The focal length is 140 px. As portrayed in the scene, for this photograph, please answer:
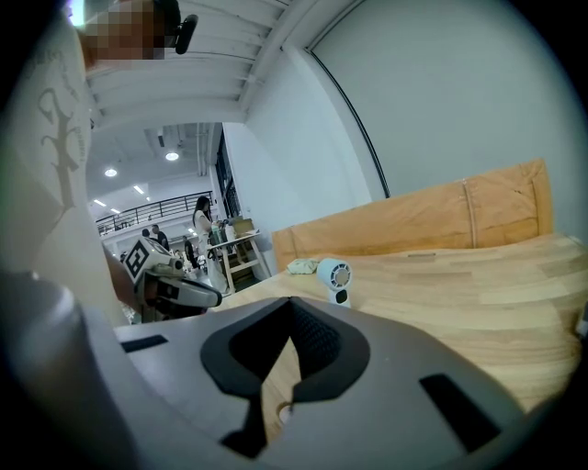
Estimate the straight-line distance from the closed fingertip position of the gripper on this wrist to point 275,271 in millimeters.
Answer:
1693

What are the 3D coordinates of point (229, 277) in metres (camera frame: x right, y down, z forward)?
(-0.724, 0.514, 1.442)

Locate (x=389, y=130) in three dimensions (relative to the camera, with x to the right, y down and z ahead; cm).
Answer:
(60.3, -64.1, 65.9)

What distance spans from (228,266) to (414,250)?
162.2 cm

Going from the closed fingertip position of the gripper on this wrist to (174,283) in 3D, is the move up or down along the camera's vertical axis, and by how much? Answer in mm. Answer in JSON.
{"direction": "down", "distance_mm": 26}

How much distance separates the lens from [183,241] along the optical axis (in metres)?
4.565

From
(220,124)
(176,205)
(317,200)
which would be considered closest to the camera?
(317,200)

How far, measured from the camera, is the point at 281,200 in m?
1.440

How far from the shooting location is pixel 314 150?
36.21 inches

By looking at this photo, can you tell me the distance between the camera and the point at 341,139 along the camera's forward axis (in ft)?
2.388

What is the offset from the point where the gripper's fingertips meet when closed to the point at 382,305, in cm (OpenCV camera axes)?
(24.7, 14.4, 20.5)

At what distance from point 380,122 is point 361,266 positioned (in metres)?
0.915

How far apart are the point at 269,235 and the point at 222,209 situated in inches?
172.71

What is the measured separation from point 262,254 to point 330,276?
1598 mm

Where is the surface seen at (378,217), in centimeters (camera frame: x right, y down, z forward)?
(43.3, -7.7, 64.6)

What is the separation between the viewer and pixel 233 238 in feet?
4.986

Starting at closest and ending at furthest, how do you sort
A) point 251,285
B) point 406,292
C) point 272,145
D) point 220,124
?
point 406,292
point 272,145
point 251,285
point 220,124

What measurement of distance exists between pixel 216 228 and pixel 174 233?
4.864 m

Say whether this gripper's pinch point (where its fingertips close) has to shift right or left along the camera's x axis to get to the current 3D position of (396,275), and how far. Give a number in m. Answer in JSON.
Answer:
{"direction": "right", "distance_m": 0.373}

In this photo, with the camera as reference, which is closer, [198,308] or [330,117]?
[198,308]

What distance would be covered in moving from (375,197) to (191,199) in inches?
257.04

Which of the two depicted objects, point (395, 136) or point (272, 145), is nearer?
point (395, 136)

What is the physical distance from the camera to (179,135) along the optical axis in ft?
11.164

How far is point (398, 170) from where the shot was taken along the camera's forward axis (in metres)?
0.708

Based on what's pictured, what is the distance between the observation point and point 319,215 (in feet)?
3.478

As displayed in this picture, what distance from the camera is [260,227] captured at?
2.090 m

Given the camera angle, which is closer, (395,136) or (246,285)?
(395,136)
